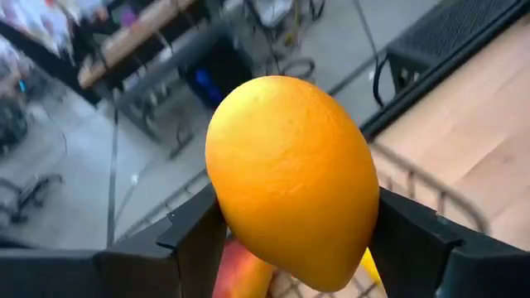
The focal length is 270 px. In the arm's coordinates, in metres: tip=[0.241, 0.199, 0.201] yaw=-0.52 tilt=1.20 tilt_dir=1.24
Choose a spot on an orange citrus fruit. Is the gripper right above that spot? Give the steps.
Orange citrus fruit: at (291, 179)
Where the gripper would land: (291, 198)
Offset right in the image ≈ 0.011 m
Offset up in the image ≈ -0.018 m, ignoring height (the point only appears above the landing spot because of the viewpoint)
Image right, in the arm's axes = (cos(yaw), sin(yaw)) = (cos(-0.52), sin(-0.52)) = (0.868, -0.497)
Image up, in the arm's axes = (-sin(yaw), cos(yaw)) = (0.497, 0.868)
Move = offset right × image right + offset up × image up = 0.011 × (0.868, -0.497) + (-0.018) × (0.497, 0.868) = (0.001, -0.021) m
Target = tip + move = (0.241, 0.199) + (0.001, -0.021) = (0.242, 0.178) m
Distance to move = √(0.001² + (-0.021)²) = 0.021 m
Lined up (within 0.02 m)? 0.021 ≥ 0.02, so no
